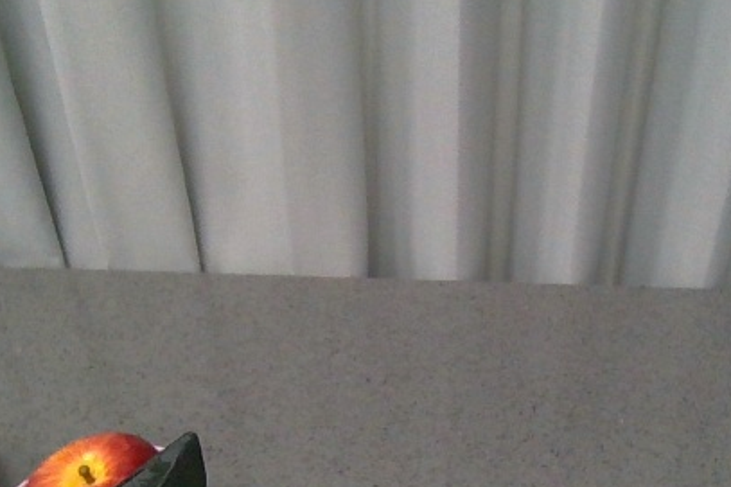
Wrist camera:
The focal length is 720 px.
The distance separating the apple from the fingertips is 33.1 centimeters.
